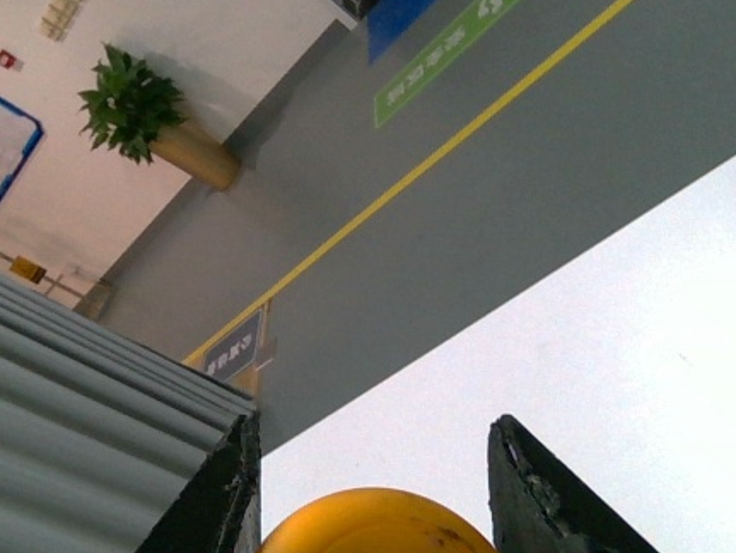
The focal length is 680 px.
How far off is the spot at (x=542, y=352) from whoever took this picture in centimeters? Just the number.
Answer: 52.8
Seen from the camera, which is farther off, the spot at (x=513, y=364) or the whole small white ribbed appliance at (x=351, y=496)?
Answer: No whole small white ribbed appliance visible
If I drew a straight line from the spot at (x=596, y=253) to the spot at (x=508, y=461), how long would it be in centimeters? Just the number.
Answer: 47.5
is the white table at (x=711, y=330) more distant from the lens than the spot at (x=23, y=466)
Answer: No
